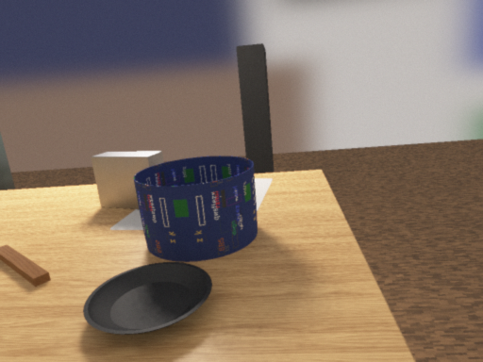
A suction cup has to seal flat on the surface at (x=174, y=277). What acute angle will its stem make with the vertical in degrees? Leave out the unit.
29
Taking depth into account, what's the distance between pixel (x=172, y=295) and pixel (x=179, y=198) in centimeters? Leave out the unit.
13
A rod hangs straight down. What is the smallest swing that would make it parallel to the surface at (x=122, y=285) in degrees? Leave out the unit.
57
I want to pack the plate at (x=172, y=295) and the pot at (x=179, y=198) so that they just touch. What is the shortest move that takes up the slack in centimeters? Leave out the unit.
3
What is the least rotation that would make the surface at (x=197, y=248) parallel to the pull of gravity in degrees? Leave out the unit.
2
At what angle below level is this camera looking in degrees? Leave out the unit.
15
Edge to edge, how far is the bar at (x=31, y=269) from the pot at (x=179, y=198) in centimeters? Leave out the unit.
14
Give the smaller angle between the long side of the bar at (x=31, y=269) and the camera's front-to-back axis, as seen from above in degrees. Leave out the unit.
47
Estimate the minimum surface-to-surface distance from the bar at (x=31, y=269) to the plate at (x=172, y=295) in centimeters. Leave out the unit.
11
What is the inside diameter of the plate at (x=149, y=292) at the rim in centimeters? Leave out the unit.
13
